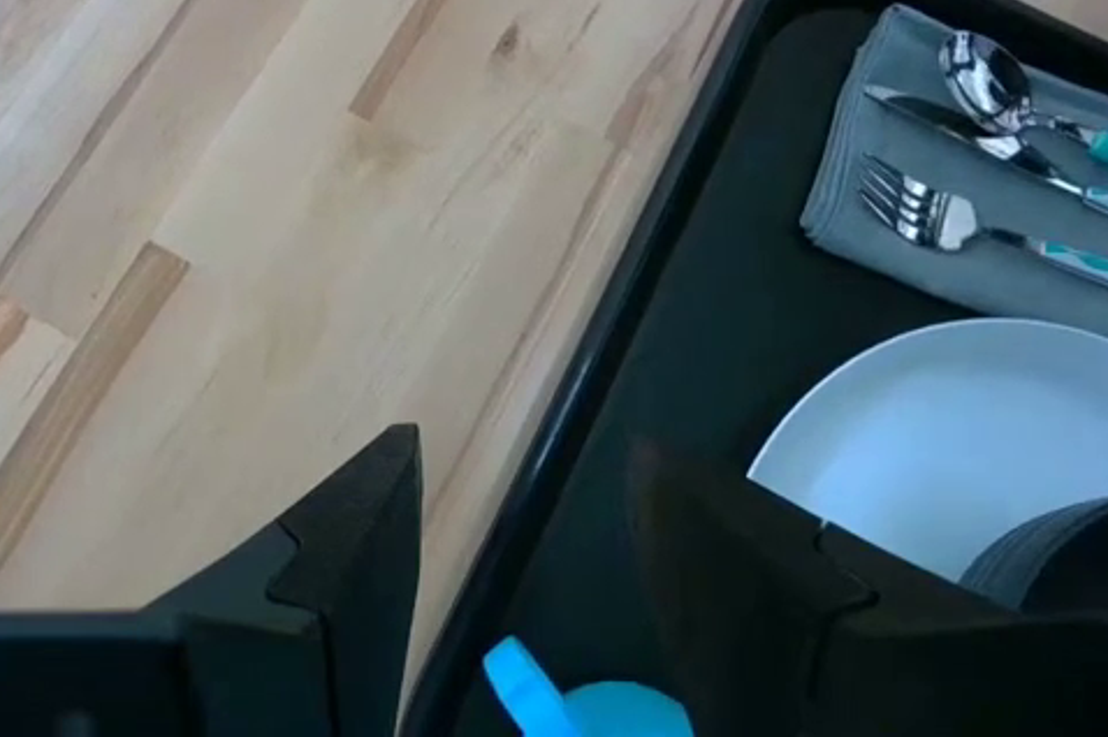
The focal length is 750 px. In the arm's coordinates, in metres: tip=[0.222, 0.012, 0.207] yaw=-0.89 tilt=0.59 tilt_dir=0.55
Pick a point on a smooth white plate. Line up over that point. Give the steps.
Smooth white plate: pixel (937, 425)
Where the gripper would land: (442, 495)
Offset right in the image ≈ 0.217 m
Offset up in the image ≈ 0.029 m
Image right, in the arm's axes = (cos(yaw), sin(yaw)) = (cos(-0.89), sin(-0.89)) = (0.629, -0.777)
Image up, in the arm's axes = (-sin(yaw), cos(yaw)) = (0.777, 0.629)
Move = offset right × image right + offset up × image up = 0.217 × (0.629, -0.777) + 0.029 × (0.777, 0.629) = (0.159, -0.150) m
New position = tip + move = (0.222, 0.012) + (0.159, -0.150) = (0.381, -0.138) m
Distance to move = √(0.159² + (-0.150)²) = 0.219 m
Lined up before the move (within 0.02 m)? 0.219 ≥ 0.02, so no
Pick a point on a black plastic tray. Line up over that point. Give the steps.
Black plastic tray: pixel (684, 344)
Where the gripper would land: (442, 495)
Offset right in the image ≈ 0.108 m
Offset up in the image ≈ 0.065 m
Image right, in the arm's axes = (cos(yaw), sin(yaw)) = (cos(-0.89), sin(-0.89)) = (0.629, -0.777)
Image up, in the arm's axes = (-sin(yaw), cos(yaw)) = (0.777, 0.629)
Move = offset right × image right + offset up × image up = 0.108 × (0.629, -0.777) + 0.065 × (0.777, 0.629) = (0.118, -0.043) m
New position = tip + move = (0.222, 0.012) + (0.118, -0.043) = (0.340, -0.031) m
Distance to move = √(0.118² + (-0.043)²) = 0.126 m
Lined up before the move (within 0.02 m)? 0.126 ≥ 0.02, so no
